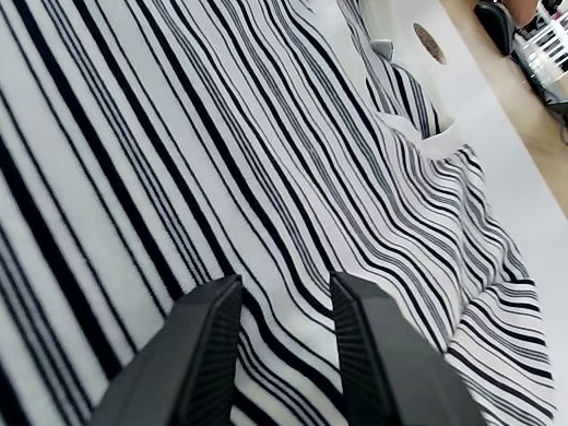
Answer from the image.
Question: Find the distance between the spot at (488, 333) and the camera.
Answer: 0.165 m

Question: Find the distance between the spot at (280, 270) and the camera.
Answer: 0.119 m

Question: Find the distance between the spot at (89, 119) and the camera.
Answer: 0.107 m

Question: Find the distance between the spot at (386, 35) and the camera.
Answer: 0.267 m

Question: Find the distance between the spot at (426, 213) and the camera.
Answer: 0.191 m

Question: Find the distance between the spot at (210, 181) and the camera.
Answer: 0.121 m

